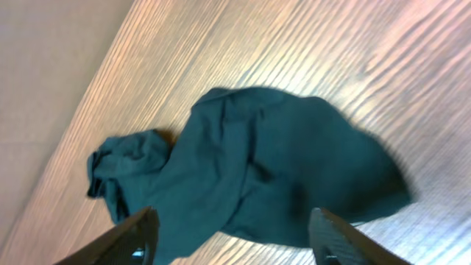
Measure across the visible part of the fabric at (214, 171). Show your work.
Actual span ≈ 42.4 cm
Edges: (89, 185), (387, 154)
Span in the image = √((387 − 89)² + (185 − 154)²) = 300 px
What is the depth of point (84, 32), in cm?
39.7
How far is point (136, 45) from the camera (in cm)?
40.5
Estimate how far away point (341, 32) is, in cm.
28.0
